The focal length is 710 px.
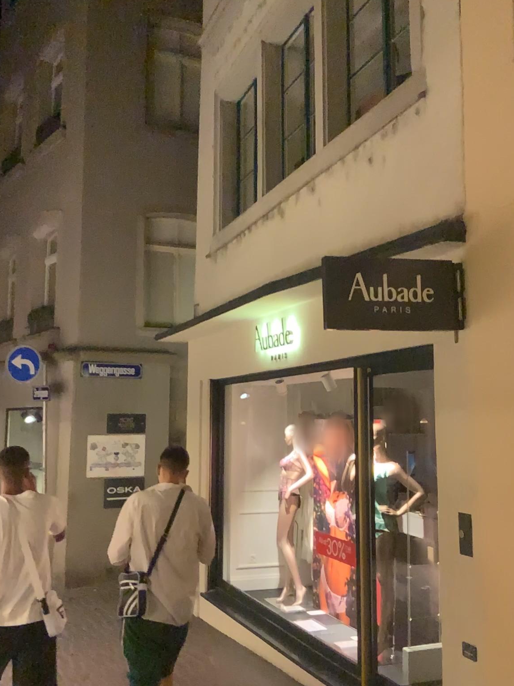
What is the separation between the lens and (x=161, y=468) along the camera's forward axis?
403 cm

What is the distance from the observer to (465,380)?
3645 millimetres

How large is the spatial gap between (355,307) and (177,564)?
1670mm

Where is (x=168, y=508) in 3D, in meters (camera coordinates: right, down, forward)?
(-0.49, 0.90, 3.90)

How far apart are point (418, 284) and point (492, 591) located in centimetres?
153

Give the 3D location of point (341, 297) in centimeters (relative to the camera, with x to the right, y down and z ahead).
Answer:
(44, -24, 372)

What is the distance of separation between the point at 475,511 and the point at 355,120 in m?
2.66

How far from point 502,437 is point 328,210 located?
2130 mm

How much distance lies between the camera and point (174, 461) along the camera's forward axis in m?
4.03

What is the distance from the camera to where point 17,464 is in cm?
379

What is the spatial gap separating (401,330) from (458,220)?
669 millimetres

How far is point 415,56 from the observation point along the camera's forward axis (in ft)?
13.6

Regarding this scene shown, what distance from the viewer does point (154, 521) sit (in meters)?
3.89

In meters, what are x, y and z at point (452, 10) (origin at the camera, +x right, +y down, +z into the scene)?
(1.08, -1.84, 3.92)

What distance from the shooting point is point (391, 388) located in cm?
497

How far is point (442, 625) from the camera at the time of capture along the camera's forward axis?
3.66 m

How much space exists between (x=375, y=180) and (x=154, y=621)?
2.94 metres

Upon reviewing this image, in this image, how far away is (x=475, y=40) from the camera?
11.7ft
